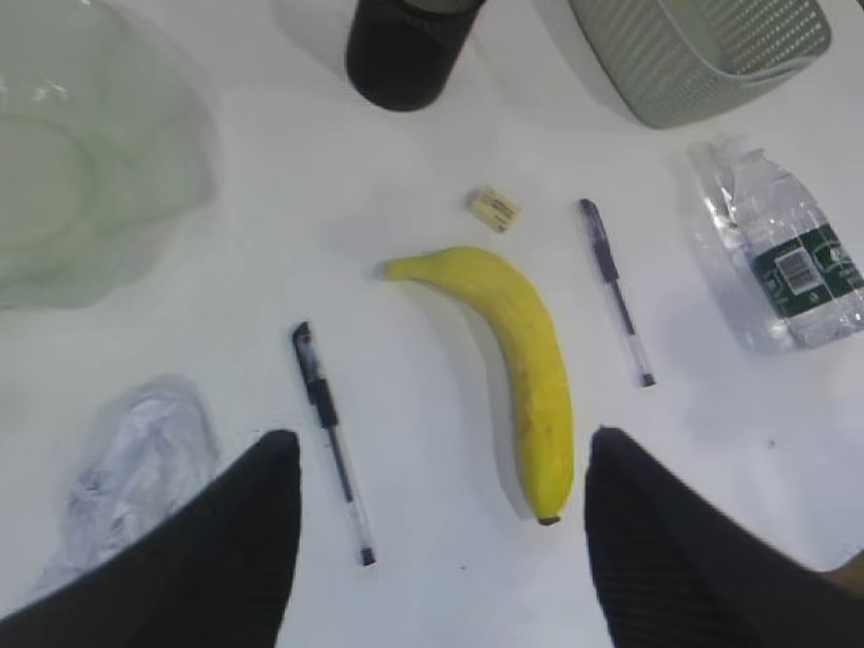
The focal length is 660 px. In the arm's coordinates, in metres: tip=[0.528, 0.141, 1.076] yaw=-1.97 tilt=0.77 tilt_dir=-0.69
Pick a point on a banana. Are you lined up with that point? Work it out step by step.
Banana: at (520, 351)
Where the gripper would land if it went straight down: (299, 532)
Gap right in the image ≈ 0.131 m
Gap up in the image ≈ 0.113 m
Image right, in the arm's axes = (cos(yaw), sin(yaw)) = (cos(-1.97), sin(-1.97)) = (-0.389, -0.921)
Image up, in the arm's axes = (-sin(yaw), cos(yaw)) = (0.921, -0.389)
Move = gap right × image right + gap up × image up = 0.131 × (-0.389, -0.921) + 0.113 × (0.921, -0.389) = (0.053, -0.165) m
Goal = tip + move = (0.528, 0.141) + (0.053, -0.165) = (0.581, -0.024) m
Distance to move = √(0.053² + (-0.165)²) = 0.173 m
Lined up (within 0.02 m)? 0.173 ≥ 0.02, so no
